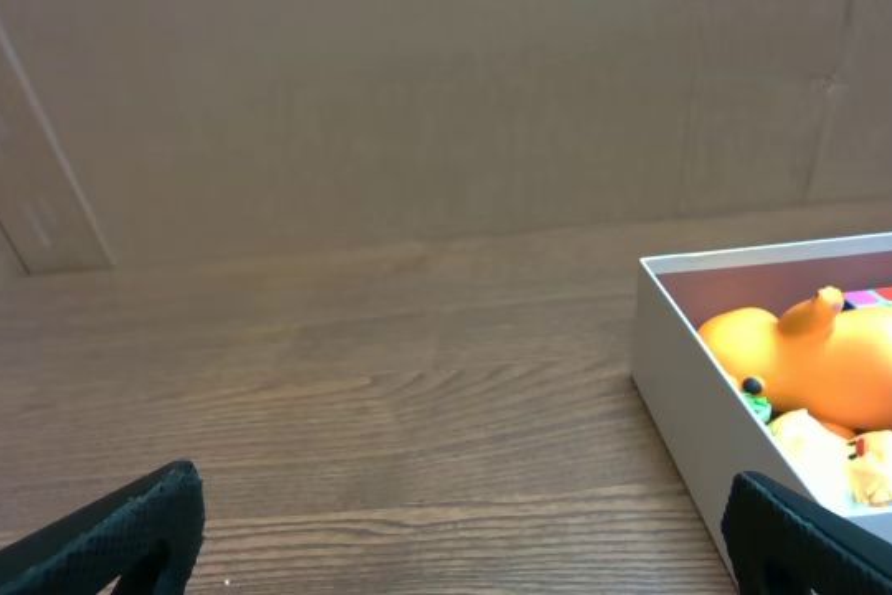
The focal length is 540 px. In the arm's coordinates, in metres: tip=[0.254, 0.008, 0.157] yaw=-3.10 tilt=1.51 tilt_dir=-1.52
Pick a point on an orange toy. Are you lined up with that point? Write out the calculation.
Orange toy: at (853, 366)
Where the gripper would land if it went straight down: below the image
Offset right in the image ≈ 0.185 m
Offset up in the image ≈ 0.148 m
Image right, in the arm's axes = (cos(yaw), sin(yaw)) = (cos(-3.10), sin(-3.10)) = (-0.999, -0.042)
Image up, in the arm's axes = (-sin(yaw), cos(yaw)) = (0.042, -0.999)
Move = offset right · image right + offset up · image up = 0.185 · (-0.999, -0.042) + 0.148 · (0.042, -0.999) = (-0.179, -0.156) m
Goal = tip + move = (0.254, 0.008) + (-0.179, -0.156) = (0.075, -0.148) m
Distance to move = √((-0.179)² + (-0.156)²) = 0.237 m
Lined up (within 0.02 m)? 0.237 ≥ 0.02, so no
